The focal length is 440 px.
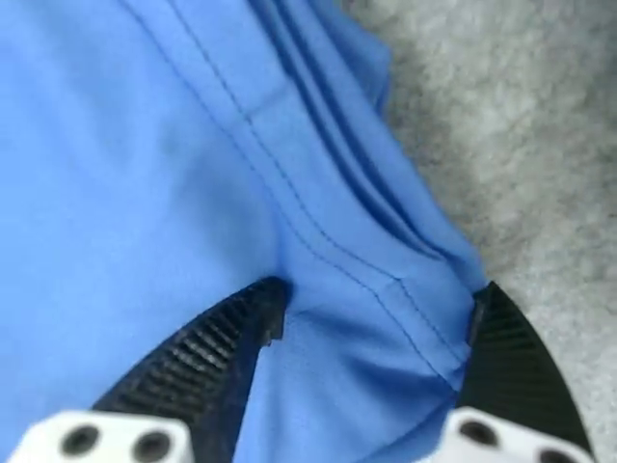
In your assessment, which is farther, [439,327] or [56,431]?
[439,327]

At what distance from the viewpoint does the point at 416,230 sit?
0.340 ft

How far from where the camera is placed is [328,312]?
4.64 inches

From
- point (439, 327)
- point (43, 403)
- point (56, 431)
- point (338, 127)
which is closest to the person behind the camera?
point (56, 431)

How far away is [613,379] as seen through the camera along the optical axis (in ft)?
0.438

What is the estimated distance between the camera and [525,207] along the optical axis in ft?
0.343

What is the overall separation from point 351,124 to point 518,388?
0.200 ft

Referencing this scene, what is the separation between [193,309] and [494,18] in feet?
0.328

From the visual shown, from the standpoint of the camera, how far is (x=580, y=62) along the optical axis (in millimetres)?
88

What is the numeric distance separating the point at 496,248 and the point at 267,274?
0.059m

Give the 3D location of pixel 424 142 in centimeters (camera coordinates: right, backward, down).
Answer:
(2.7, -9.7, -1.9)

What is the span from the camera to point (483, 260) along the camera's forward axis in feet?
0.367

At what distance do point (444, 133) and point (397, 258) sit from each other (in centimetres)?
3.1

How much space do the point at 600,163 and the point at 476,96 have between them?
3.4cm

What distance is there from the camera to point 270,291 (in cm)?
11.3

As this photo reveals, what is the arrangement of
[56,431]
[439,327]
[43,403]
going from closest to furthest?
[56,431] < [439,327] < [43,403]

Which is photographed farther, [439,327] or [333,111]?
[439,327]

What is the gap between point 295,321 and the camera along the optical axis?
12.2cm

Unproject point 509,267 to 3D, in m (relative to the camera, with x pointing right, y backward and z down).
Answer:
(0.053, -0.113, 0.010)

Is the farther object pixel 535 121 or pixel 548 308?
pixel 548 308

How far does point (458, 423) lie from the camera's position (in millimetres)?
75

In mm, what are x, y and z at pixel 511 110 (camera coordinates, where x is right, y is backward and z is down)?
(44, -93, -25)
